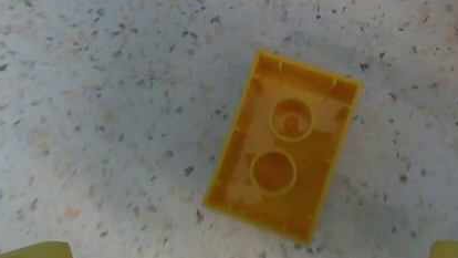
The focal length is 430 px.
Teleop here, how wide is the yellow brick at [282, 145] so I can set the jaws?
[1] 3.2 cm
[2] 0.8 cm
[3] 0.4 cm
[4] 1.6 cm
1
length the yellow brick at [282, 145] please
[1] 2.7 cm
[2] 4.8 cm
2
What's the depth of the yellow brick at [282, 145] in this frame?
[1] 13.3 cm
[2] 9.2 cm
1
